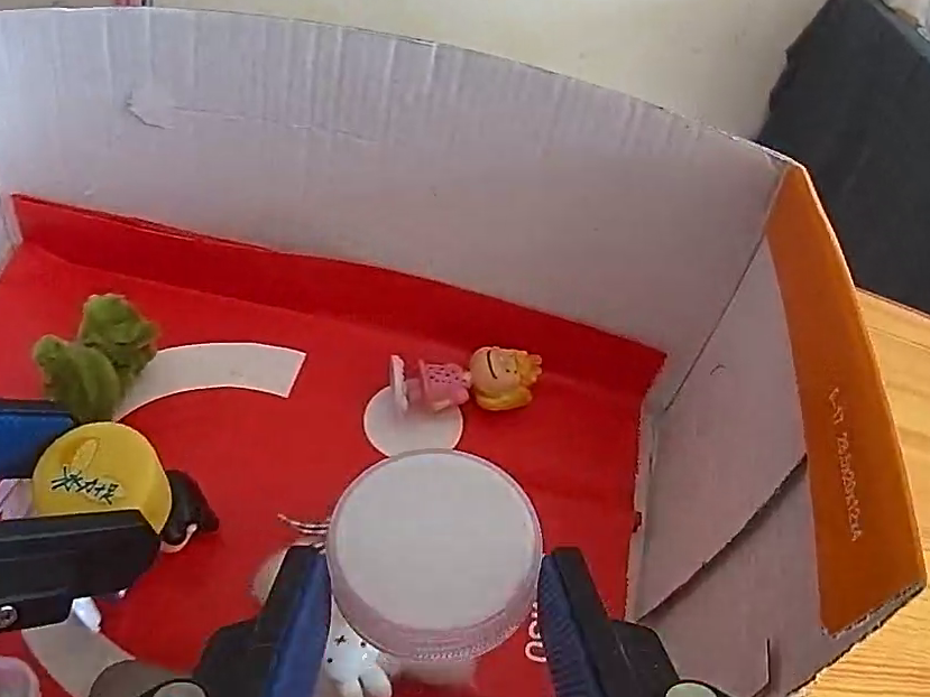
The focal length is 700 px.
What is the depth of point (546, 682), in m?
0.175
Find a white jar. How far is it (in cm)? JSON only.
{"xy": [432, 563], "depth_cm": 11.3}
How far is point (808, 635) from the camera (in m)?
0.111
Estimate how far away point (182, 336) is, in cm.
23.3
